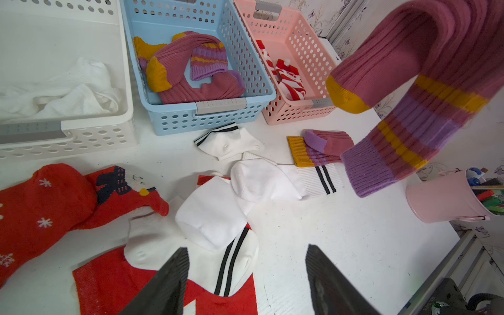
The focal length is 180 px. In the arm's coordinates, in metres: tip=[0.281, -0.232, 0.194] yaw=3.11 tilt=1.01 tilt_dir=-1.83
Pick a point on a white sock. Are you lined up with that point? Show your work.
White sock: pixel (210, 219)
Spot straight below the gripper: (207, 258)
Error right in the image ≈ -0.002 m
Error up in the image ≈ 0.043 m
Image right, in the arm's axes = (cos(yaw), sin(yaw)) = (cos(3.11), sin(3.11)) = (-1.000, 0.032)
Image up, in the arm's axes = (-sin(yaw), cos(yaw)) = (-0.032, -1.000)
Move = error right * image right + error up * image up = -0.002 * (-1.000, 0.032) + 0.043 * (-0.032, -1.000) = (0.001, -0.043) m
Goal = tip + move = (0.281, -0.232) + (0.001, -0.043) = (0.282, -0.275) m
Distance to move = sqrt(0.001^2 + (-0.043)^2) = 0.043 m
Lined up (within 0.02 m)? 0.043 >= 0.02, so no
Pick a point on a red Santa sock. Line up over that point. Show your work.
Red Santa sock: pixel (296, 93)
Spot straight below the gripper: (207, 258)
Error right in the image ≈ 0.158 m
Error up in the image ≈ 0.299 m
Image right, in the arm's axes = (cos(yaw), sin(yaw)) = (cos(3.11), sin(3.11)) = (-1.000, 0.032)
Image up, in the arm's axes = (-sin(yaw), cos(yaw)) = (-0.032, -1.000)
Move = error right * image right + error up * image up = 0.158 * (-1.000, 0.032) + 0.299 * (-0.032, -1.000) = (-0.168, -0.294) m
Goal = tip + move = (0.281, -0.232) + (-0.168, -0.294) = (0.113, -0.526) m
Distance to move = sqrt((-0.168)^2 + (-0.294)^2) = 0.339 m
Lined up before the move (within 0.02 m)? 0.339 >= 0.02, so no
